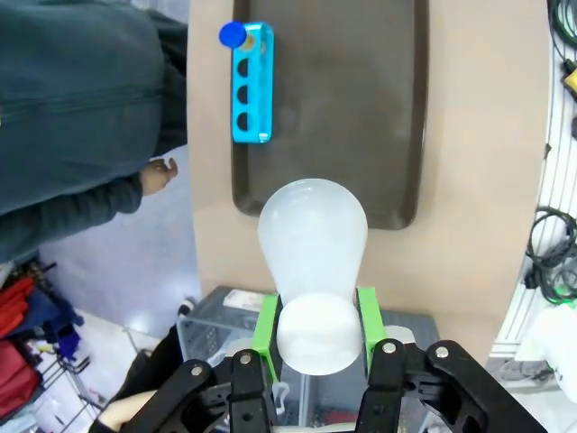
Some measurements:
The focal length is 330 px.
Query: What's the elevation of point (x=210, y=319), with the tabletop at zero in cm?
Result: 11.7 centimetres.
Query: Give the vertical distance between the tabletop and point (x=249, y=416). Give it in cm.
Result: 44.4 centimetres.
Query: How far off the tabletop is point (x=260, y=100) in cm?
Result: 4.9 centimetres.
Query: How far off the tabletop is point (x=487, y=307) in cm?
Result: 0.0 centimetres.
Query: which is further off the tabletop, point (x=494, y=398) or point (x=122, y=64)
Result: Point (x=494, y=398).
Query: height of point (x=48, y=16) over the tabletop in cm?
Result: 22.7 centimetres.
